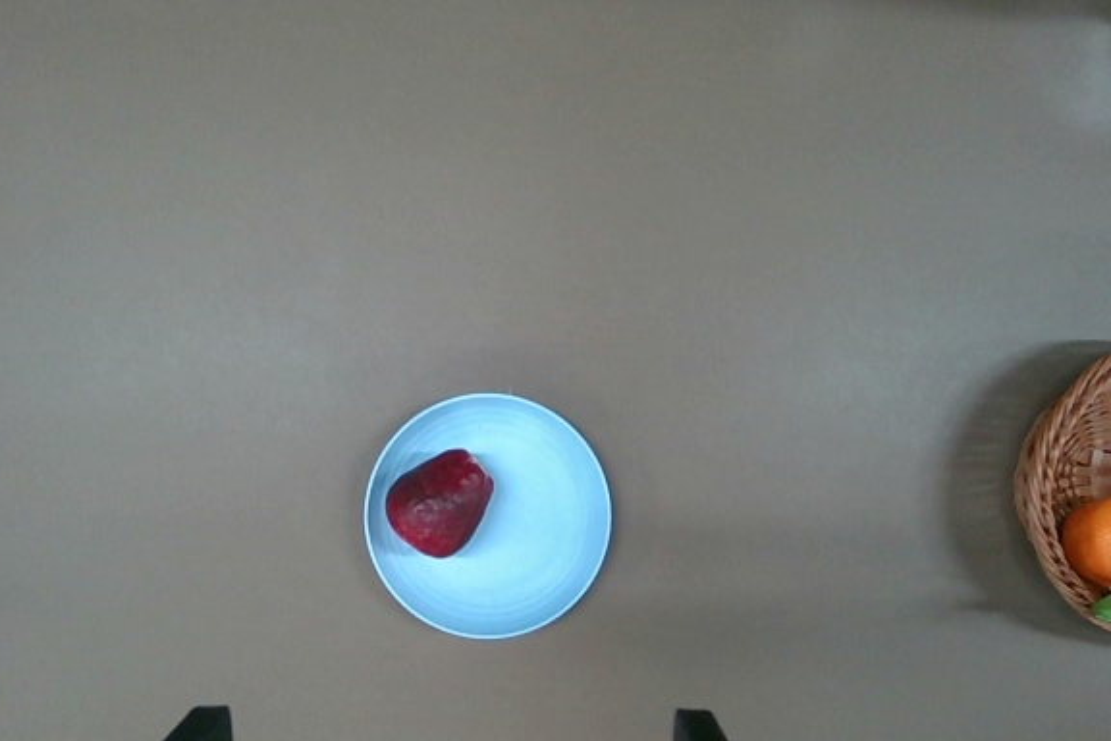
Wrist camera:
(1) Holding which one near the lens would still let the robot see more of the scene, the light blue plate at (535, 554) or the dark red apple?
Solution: the dark red apple
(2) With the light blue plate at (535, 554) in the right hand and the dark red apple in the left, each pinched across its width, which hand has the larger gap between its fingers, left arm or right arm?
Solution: right arm
